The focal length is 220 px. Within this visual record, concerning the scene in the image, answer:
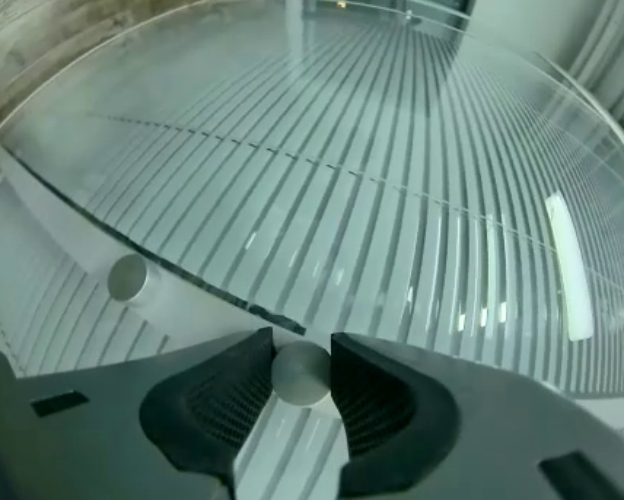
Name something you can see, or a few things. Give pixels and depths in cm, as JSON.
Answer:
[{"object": "round knob", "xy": [299, 370], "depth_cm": 10.2}]

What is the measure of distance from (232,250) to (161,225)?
7.7 centimetres

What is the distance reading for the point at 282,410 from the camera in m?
0.122

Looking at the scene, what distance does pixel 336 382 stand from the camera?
10.9 cm

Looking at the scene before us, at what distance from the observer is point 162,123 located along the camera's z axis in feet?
0.769

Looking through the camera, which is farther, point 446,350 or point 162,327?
point 446,350

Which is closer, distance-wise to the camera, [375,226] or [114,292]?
[114,292]

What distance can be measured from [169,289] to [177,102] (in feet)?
0.997

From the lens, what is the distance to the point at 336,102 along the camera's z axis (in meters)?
0.263

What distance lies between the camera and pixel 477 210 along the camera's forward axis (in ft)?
0.668

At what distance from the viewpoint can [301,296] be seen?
161 mm

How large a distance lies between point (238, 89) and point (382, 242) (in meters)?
0.304

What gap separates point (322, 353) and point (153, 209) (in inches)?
7.75

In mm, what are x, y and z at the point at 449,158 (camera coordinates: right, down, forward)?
(171, -108, 233)

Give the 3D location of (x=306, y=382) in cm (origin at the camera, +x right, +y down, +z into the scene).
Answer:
(-0.2, 6.5, 10.2)

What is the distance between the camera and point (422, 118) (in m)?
0.261

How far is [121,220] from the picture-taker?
6.78 inches
